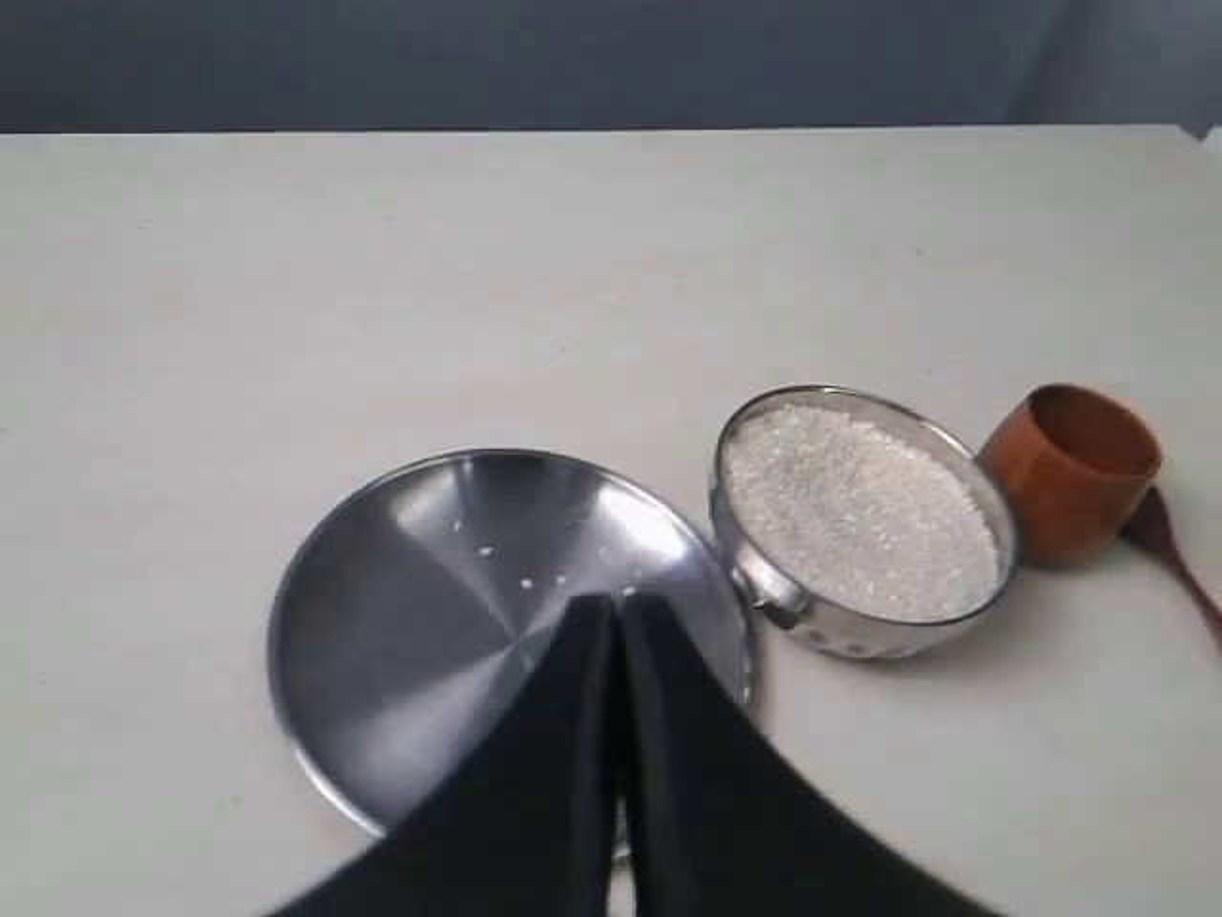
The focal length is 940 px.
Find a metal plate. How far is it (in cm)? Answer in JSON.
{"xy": [417, 610], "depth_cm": 41.2}
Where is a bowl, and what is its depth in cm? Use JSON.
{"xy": [837, 629], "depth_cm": 39.1}
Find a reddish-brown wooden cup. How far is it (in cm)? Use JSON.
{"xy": [1075, 459], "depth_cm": 50.6}
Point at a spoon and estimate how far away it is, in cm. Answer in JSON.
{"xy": [1148, 530], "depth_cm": 52.9}
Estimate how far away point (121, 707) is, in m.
0.363
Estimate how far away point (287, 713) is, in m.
0.357
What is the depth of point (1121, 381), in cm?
63.3
